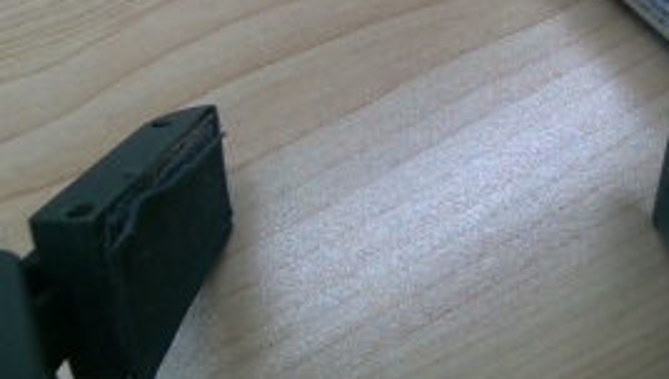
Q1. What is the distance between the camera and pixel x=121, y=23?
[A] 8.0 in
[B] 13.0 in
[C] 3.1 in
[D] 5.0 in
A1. [D]

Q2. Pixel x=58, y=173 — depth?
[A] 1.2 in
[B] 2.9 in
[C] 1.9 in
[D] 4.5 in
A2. [D]

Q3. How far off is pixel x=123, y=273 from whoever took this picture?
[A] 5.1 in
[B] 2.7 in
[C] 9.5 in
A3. [B]

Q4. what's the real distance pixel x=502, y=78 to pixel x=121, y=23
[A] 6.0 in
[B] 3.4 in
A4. [B]

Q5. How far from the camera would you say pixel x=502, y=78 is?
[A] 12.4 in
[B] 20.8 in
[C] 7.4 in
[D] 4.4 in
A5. [D]

